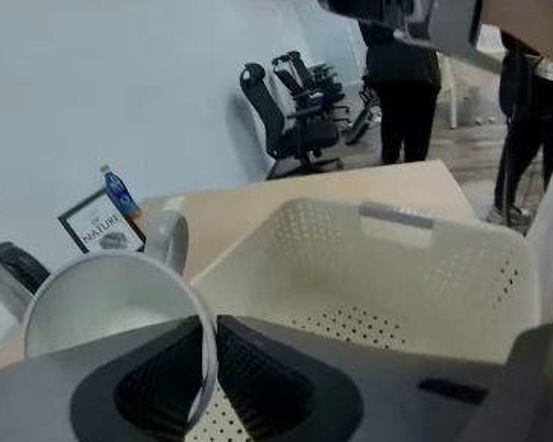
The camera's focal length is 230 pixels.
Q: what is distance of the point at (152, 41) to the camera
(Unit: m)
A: 0.904 meters.
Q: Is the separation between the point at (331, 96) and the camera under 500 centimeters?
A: Yes.
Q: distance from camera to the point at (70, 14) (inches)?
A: 18.9 inches.
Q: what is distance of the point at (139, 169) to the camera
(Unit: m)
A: 0.934 meters.
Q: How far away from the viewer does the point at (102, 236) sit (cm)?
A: 47.3 centimeters.
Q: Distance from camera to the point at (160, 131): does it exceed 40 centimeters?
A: Yes.
